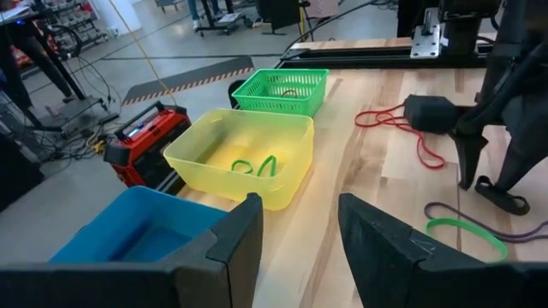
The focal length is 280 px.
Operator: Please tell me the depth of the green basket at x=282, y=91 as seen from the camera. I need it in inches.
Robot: ~22.3 inches
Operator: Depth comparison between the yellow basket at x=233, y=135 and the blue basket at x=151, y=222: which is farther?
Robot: the yellow basket
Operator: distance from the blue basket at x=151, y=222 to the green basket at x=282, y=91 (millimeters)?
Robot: ~349 millimeters
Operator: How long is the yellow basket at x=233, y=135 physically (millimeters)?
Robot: ~204 millimeters
